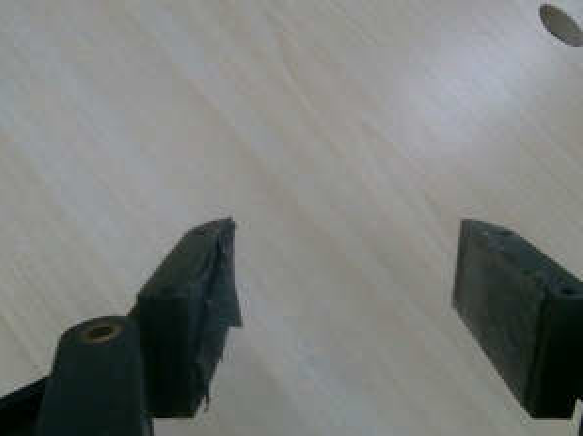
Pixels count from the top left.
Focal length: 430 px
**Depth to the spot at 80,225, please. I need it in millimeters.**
165 mm.

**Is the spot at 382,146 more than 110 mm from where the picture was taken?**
Yes.

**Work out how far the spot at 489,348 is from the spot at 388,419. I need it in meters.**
0.095 m.

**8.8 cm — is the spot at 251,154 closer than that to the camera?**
No.

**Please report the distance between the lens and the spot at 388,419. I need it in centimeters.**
17.1 cm.

